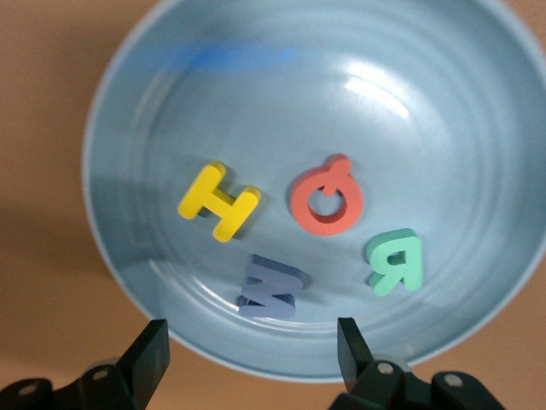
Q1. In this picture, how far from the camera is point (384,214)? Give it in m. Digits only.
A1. 0.158

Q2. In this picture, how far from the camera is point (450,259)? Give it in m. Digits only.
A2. 0.164

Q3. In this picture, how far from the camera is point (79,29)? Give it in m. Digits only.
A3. 0.134

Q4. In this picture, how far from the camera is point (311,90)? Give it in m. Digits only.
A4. 0.136

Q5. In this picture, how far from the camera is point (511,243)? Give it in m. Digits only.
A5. 0.146

